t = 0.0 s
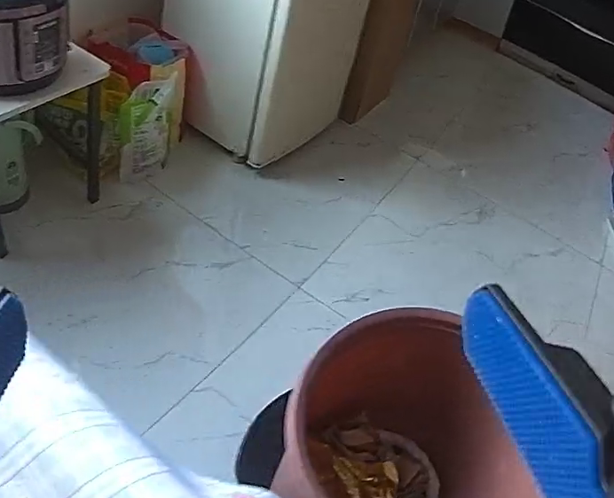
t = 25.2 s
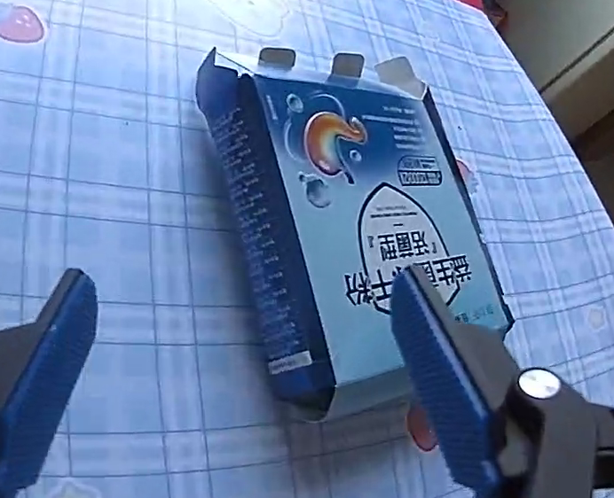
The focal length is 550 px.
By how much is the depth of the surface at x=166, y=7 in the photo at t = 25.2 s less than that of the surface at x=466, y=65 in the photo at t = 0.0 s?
2410 mm

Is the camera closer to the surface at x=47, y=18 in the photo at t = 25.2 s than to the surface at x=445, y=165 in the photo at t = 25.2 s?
Yes

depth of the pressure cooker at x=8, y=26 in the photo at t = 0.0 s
Approximately 888 mm

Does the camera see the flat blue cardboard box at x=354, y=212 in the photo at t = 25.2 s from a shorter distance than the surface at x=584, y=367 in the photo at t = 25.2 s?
Yes

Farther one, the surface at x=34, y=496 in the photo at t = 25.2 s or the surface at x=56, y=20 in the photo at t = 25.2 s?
The surface at x=56, y=20 in the photo at t = 25.2 s

